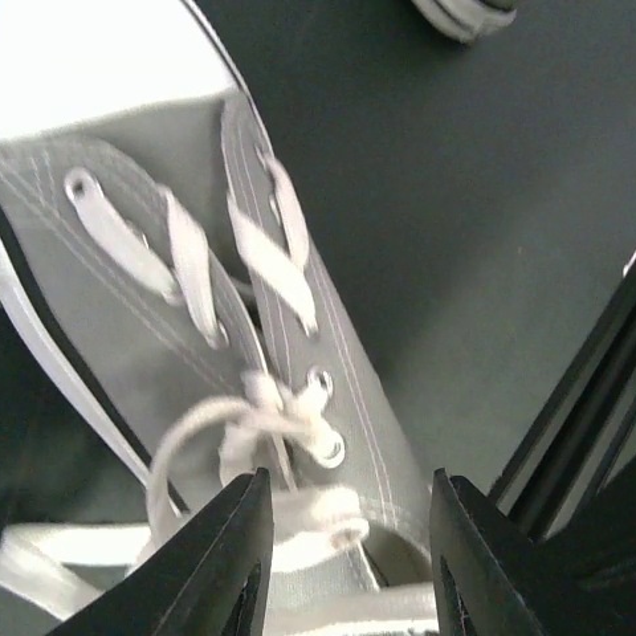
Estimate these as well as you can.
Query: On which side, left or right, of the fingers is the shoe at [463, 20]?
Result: right
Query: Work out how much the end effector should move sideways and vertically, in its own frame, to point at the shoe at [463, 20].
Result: right by 50 millimeters, up by 94 millimeters
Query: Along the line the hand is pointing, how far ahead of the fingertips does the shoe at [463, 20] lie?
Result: 207 millimeters
